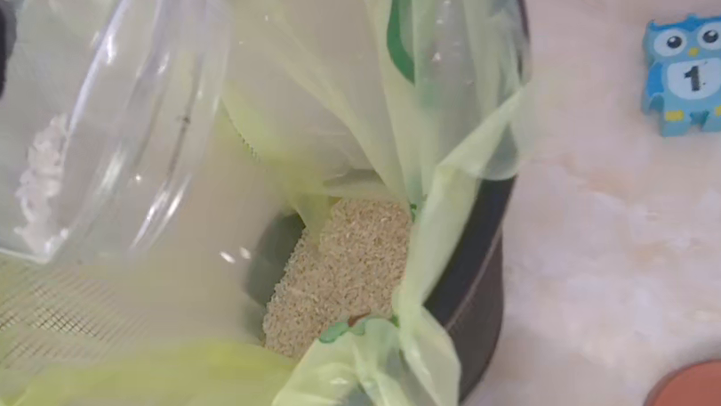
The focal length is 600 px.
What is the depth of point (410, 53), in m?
0.24
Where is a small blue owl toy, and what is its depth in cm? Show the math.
Position in the image: (698, 72)
Endpoints: (684, 20), (702, 129)
Size in pixels = √((702 − 684)² + (129 − 20)²) = 110 px
Actual size ≈ 6.6 cm
Depth = focal length × actual size ÷ size in pixels = 600 × 6.6 ÷ 110 = 36.0 cm
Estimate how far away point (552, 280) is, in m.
0.39
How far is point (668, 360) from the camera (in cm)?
35.1
